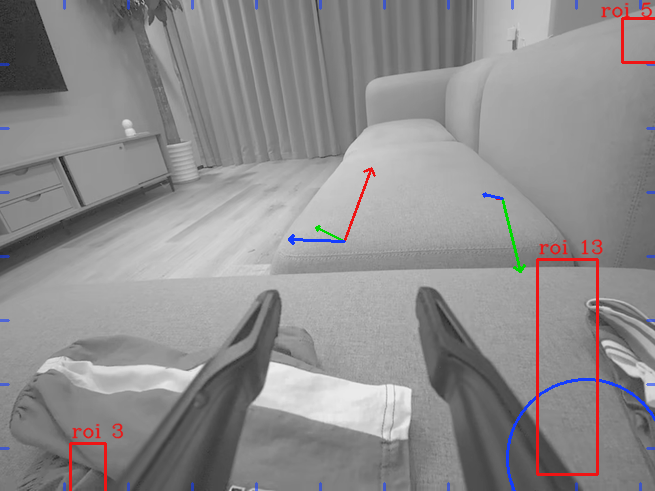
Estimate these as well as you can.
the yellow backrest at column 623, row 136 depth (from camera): 464 mm
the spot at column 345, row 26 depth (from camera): 3265 mm
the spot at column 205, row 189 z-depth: 2979 mm
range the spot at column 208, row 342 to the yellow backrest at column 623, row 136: 618 mm
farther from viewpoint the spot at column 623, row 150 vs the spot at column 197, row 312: the spot at column 623, row 150
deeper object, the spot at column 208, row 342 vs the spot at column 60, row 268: the spot at column 60, row 268
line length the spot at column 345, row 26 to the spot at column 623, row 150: 3392 mm
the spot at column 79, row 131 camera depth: 2584 mm
